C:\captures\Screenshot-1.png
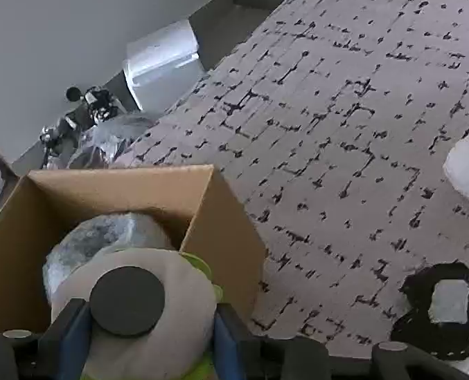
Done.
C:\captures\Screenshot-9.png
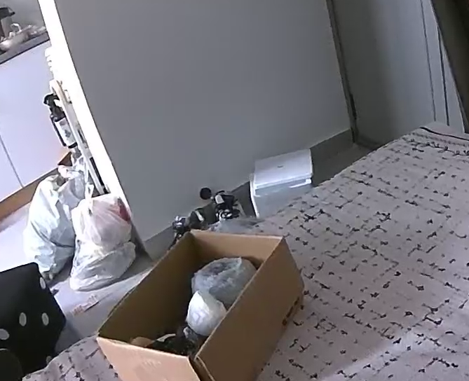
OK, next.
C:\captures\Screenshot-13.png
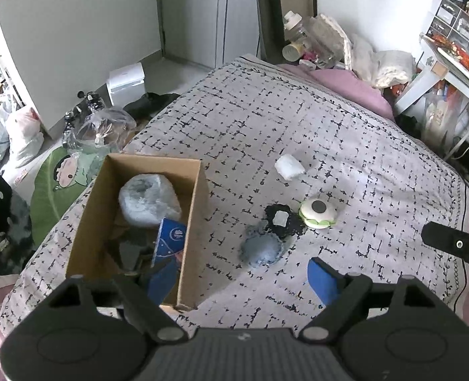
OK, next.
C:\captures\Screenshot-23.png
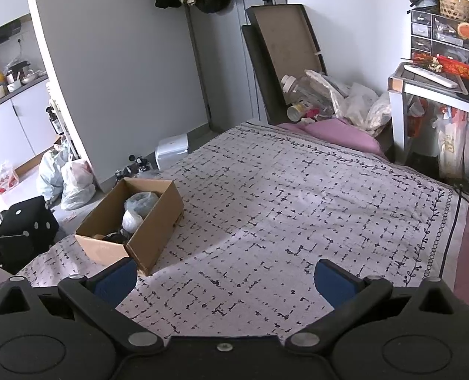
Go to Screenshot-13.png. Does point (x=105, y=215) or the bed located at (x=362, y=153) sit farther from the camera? the bed located at (x=362, y=153)
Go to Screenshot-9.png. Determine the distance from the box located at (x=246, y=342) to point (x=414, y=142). approximately 52.0 cm
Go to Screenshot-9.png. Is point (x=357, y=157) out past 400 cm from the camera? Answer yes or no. no
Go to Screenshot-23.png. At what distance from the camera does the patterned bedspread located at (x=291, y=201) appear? approximately 61.0 cm
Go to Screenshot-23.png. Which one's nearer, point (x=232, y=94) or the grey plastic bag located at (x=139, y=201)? the grey plastic bag located at (x=139, y=201)
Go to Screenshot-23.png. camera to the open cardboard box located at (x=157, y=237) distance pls approximately 53.6 cm
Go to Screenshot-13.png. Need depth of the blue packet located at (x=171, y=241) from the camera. approximately 32.5 cm
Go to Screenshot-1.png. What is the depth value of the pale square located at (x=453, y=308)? approximately 24.8 cm
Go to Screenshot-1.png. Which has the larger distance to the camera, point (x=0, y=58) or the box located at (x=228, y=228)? point (x=0, y=58)
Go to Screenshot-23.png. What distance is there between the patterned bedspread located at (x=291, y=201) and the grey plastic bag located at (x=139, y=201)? approximately 33.6 cm
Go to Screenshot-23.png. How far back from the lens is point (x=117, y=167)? approximately 161.8 cm
